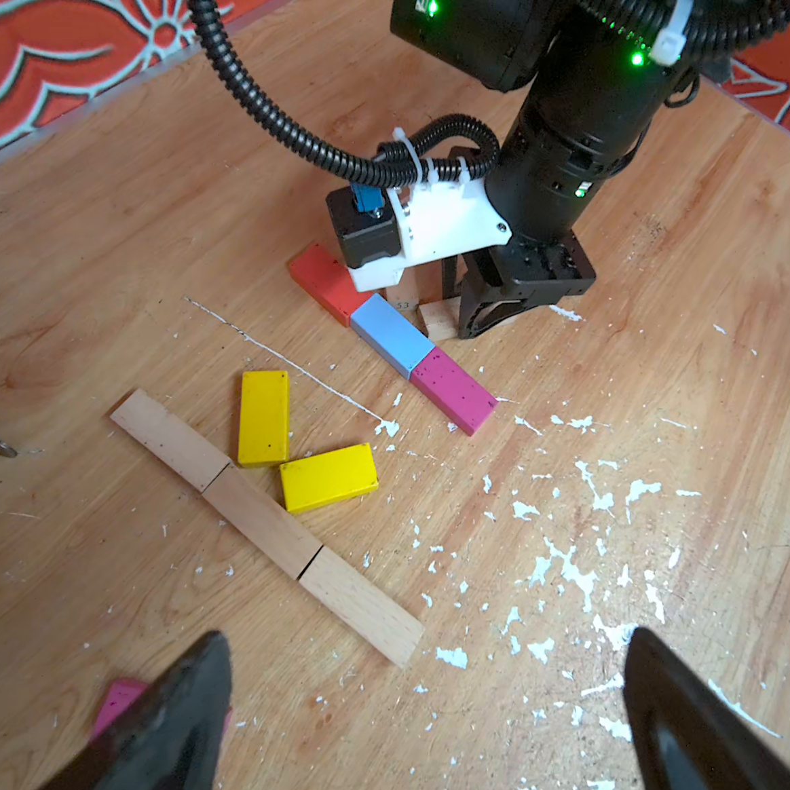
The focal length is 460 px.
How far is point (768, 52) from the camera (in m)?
0.564
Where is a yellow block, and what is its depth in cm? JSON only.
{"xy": [322, 479], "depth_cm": 28.8}
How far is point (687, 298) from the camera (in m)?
0.405
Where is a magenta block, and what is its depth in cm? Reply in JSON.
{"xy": [440, 377], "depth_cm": 32.5}
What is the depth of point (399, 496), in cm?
30.4
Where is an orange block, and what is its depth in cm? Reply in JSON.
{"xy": [322, 275], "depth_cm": 34.5}
